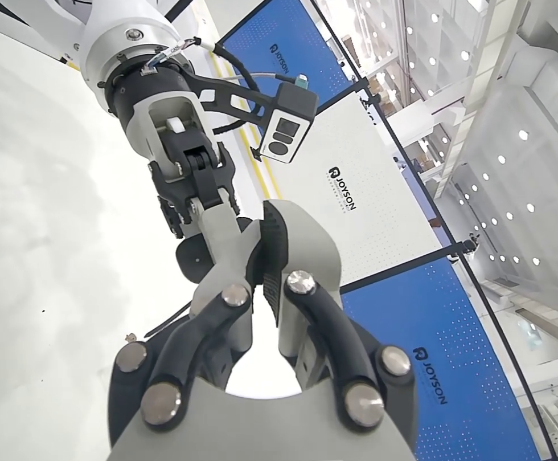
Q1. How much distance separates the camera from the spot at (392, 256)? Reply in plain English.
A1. Somewhere near 5.1 ft.

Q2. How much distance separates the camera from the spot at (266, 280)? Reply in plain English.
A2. Somewhere near 0.4 ft.

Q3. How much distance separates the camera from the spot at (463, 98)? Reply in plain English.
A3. Somewhere near 13.1 ft.

